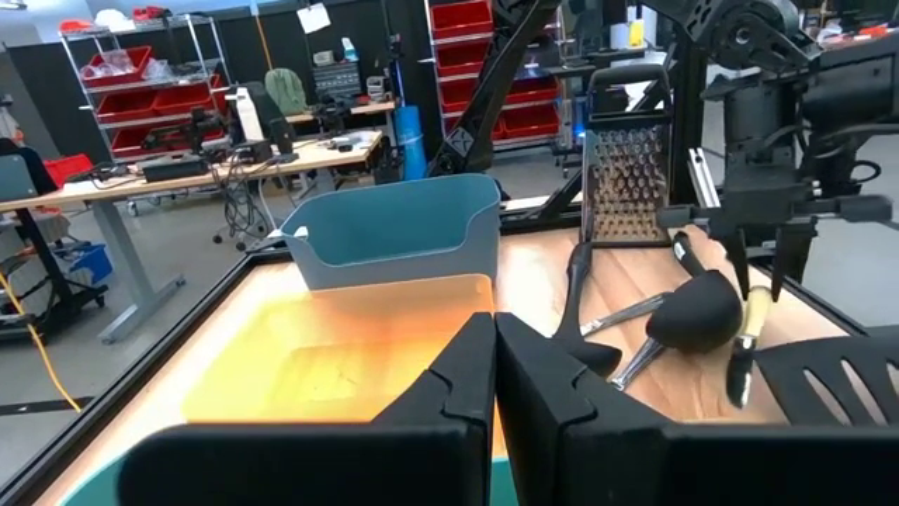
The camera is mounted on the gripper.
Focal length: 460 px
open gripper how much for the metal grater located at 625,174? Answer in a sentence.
To fit around the metal grater located at 625,174, the fingers should spread 118 millimetres.

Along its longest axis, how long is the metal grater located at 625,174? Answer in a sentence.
Taking its longest dimension, the metal grater located at 625,174 measures about 192 millimetres.

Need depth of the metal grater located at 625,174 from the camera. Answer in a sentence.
From the look of it, the metal grater located at 625,174 is 659 millimetres from the camera.

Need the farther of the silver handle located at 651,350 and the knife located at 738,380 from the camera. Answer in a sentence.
Of the silver handle located at 651,350 and the knife located at 738,380, the one sitting further away is the silver handle.

